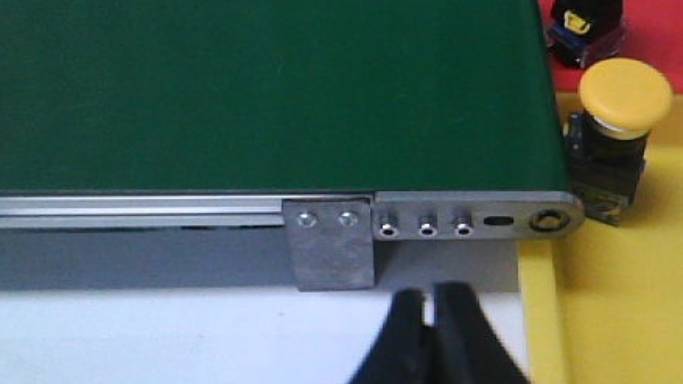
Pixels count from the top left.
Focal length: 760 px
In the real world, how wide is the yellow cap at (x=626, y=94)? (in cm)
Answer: 3.6 cm
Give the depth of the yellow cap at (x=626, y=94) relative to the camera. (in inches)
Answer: 12.3 in
